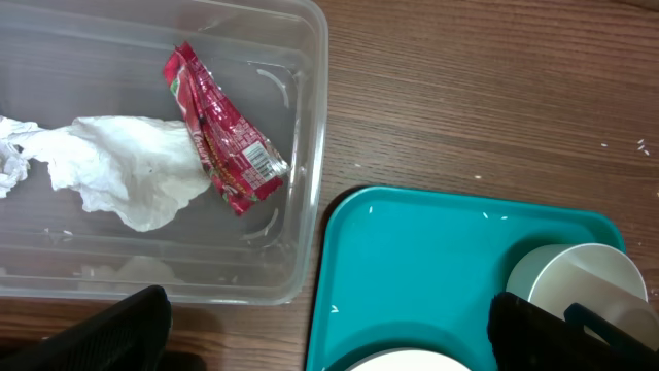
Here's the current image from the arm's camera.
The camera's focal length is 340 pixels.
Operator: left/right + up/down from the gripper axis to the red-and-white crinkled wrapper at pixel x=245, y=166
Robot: Move the gripper 7.1 cm left and 3.6 cm down.
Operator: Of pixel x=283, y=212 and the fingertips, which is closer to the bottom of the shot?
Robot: The fingertips are closer to the bottom edge than pixel x=283, y=212.
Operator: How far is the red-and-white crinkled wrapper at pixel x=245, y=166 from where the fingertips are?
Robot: My estimate: 20.3 cm.
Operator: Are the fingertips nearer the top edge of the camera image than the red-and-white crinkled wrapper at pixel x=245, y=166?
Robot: No.
